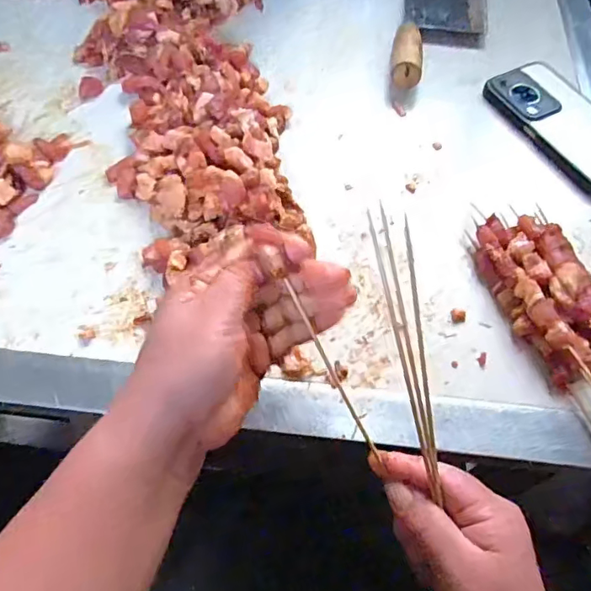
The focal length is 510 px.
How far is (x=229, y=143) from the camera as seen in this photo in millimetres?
441

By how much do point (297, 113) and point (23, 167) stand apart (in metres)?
0.254

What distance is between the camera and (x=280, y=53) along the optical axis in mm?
551

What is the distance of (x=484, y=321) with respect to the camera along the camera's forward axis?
0.387 meters

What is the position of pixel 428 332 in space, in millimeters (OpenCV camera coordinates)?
(101, 28, 385)

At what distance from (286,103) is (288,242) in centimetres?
27.3

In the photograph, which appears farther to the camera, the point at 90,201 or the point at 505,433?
the point at 90,201

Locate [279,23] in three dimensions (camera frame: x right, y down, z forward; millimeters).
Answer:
(-18, -316, 584)

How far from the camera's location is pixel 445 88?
0.520 meters

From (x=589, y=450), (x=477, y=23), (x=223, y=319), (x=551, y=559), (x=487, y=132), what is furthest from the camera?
(x=551, y=559)

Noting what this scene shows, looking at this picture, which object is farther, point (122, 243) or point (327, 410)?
point (122, 243)

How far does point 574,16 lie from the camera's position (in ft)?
1.959

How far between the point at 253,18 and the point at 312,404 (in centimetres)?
45.7

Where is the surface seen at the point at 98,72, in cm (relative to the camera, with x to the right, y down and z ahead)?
(-20.3, -23.0, 52.7)

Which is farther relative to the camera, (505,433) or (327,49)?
(327,49)

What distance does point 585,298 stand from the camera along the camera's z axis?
36.5 cm

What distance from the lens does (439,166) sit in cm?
46.6

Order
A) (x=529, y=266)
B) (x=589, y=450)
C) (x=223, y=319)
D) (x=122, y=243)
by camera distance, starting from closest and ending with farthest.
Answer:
(x=223, y=319), (x=589, y=450), (x=529, y=266), (x=122, y=243)

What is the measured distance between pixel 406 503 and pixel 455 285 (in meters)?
0.177

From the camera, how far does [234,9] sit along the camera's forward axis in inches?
22.83

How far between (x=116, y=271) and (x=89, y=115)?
7.52 inches

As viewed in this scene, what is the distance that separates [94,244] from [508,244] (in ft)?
1.102

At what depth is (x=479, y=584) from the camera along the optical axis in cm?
27.3
